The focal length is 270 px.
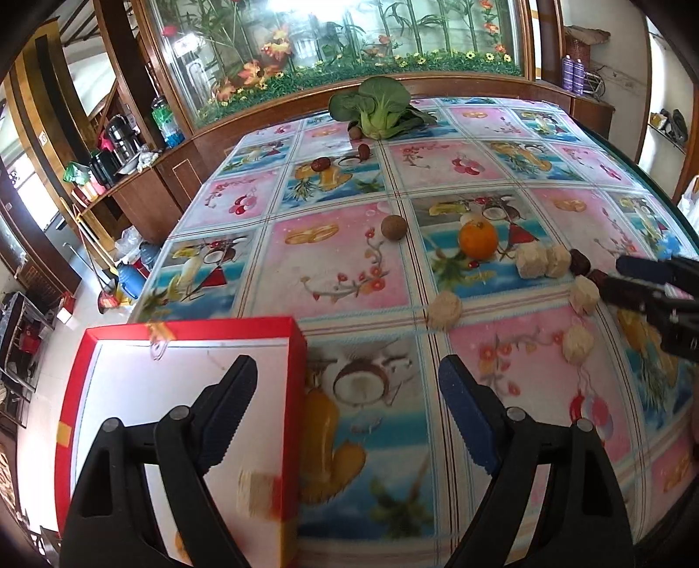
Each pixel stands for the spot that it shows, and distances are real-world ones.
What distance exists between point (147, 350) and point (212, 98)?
53.36 inches

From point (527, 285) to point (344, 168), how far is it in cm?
26.1

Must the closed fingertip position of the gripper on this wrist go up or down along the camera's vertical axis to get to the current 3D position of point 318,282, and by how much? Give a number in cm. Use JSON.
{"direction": "up", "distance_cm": 4.0}

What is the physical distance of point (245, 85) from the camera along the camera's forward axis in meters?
0.930

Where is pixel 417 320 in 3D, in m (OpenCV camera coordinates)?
(0.047, 0.022, 0.175)

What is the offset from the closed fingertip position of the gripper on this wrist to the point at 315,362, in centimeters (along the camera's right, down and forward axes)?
(-2.0, 1.4, 4.0)

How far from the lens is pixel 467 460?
0.367 ft

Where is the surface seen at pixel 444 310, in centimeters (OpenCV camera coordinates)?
(6.1, 1.4, 16.1)

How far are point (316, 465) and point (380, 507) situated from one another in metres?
0.044

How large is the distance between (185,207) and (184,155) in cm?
29.5

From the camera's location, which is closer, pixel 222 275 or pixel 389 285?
pixel 389 285

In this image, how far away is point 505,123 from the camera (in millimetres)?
366

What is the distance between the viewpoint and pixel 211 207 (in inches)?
13.08

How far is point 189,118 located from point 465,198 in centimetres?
142.0

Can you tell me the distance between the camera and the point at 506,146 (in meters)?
0.312

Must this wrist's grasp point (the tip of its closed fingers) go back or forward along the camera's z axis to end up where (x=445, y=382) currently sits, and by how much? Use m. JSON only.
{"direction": "back", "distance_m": 0.029}

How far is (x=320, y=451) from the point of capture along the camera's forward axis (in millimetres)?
132

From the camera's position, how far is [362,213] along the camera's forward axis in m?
0.257

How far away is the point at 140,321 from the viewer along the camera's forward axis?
0.720 feet

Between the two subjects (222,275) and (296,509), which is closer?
(296,509)

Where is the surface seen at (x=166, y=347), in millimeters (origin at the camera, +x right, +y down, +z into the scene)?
(-153, 50, 188)

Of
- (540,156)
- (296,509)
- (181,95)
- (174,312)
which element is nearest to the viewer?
(296,509)

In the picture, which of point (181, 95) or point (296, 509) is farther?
point (181, 95)

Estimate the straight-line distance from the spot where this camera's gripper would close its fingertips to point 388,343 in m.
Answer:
0.047

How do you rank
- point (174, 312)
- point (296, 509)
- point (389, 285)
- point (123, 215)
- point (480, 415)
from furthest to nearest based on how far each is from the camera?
point (123, 215) > point (174, 312) > point (389, 285) > point (296, 509) > point (480, 415)

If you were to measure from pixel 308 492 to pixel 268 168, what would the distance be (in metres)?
0.415

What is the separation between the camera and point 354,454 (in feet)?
0.421
